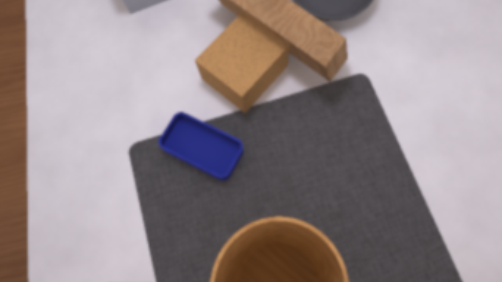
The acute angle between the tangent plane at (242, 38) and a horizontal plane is 0°.
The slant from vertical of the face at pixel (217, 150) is 90°.
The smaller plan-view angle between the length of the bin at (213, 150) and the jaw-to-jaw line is 26°.
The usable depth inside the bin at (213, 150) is 15 millimeters.
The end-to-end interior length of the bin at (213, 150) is 81 millimeters.
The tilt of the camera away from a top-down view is 17°.
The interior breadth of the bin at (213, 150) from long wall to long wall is 41 millimeters.
